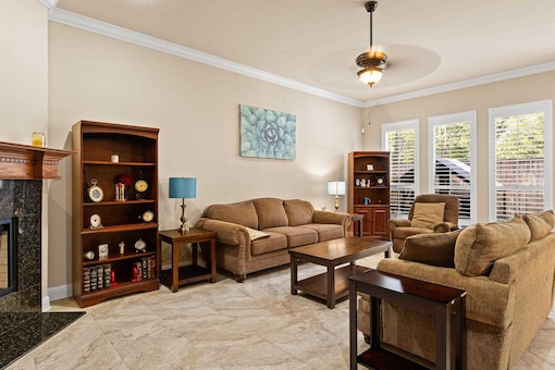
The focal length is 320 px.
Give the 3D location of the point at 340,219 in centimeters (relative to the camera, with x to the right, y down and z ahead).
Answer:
(101, 55, 518)

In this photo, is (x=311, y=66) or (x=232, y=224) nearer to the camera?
(x=232, y=224)

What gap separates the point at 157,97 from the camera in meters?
4.08

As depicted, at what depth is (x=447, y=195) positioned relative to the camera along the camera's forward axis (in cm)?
548

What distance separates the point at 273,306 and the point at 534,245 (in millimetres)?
2223

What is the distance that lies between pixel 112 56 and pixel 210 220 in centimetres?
226

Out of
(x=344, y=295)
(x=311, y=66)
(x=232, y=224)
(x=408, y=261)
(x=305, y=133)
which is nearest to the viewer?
(x=408, y=261)

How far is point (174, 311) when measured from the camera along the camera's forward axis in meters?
3.09

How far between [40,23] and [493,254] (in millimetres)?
4174

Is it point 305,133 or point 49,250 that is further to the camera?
point 305,133

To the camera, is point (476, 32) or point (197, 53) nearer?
point (476, 32)

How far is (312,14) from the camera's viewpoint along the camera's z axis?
3.38m

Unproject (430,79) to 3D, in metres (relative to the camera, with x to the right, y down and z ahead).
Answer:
(2.63, -1.80, 5.45)

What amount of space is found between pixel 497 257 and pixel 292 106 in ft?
14.4

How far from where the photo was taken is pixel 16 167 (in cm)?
272

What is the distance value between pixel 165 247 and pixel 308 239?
1.91 meters

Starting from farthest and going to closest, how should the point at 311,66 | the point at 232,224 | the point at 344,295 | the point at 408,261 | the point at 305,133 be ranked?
the point at 305,133 > the point at 311,66 > the point at 232,224 > the point at 344,295 > the point at 408,261

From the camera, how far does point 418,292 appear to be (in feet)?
5.79

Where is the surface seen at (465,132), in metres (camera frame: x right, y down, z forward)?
(3.30, -0.93, 5.58)

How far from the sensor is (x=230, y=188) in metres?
4.86

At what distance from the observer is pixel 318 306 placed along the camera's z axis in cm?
318

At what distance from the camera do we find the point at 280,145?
18.0ft

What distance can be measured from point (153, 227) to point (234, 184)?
1.55 m
